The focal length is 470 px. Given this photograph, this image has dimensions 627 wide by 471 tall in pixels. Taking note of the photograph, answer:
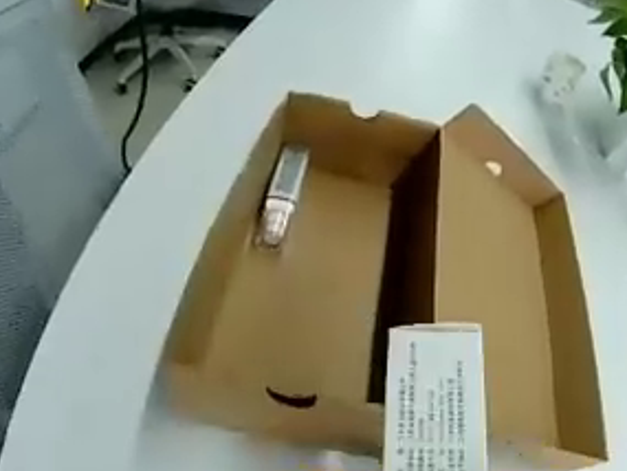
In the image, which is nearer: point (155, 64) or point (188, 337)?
point (188, 337)

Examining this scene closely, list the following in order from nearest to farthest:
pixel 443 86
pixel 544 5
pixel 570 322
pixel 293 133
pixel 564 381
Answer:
pixel 564 381, pixel 570 322, pixel 293 133, pixel 443 86, pixel 544 5

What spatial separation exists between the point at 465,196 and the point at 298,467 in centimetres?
25.8

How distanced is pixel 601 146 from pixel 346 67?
425 millimetres

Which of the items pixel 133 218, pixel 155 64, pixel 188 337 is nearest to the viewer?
pixel 188 337

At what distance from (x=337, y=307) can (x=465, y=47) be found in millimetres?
639

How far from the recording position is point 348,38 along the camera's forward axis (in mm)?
737

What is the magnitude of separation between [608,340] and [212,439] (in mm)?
377

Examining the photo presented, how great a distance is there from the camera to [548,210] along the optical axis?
1.481 ft

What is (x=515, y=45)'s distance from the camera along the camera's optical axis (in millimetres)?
866

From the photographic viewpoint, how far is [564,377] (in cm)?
33.1

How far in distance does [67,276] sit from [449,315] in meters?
0.350

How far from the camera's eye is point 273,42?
689 mm

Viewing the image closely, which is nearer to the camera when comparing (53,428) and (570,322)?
(53,428)

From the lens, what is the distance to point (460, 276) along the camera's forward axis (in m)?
0.320

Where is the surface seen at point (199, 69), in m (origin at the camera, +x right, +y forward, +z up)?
(-0.559, 2.019, 0.754)

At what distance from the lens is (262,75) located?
24.27 inches

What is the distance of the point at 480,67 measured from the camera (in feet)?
2.444

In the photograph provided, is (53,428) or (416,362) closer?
(416,362)

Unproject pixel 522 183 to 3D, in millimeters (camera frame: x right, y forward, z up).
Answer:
(218, 454, 57)

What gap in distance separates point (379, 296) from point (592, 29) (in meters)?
1.292

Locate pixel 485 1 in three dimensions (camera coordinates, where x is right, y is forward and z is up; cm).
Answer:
(41.2, 105.5, 62.8)

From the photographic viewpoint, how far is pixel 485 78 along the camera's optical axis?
719 millimetres
